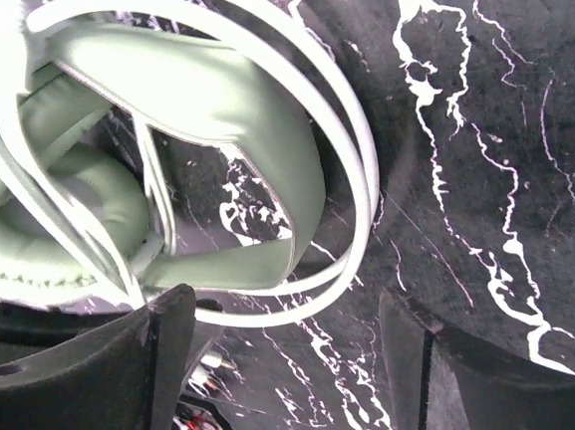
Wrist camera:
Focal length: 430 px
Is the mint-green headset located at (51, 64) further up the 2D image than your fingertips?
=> Yes.
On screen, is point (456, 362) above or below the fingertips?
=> Point (456, 362) appears below the fingertips in the frame.
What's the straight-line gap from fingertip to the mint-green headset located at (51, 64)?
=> Something like 0.116 metres.
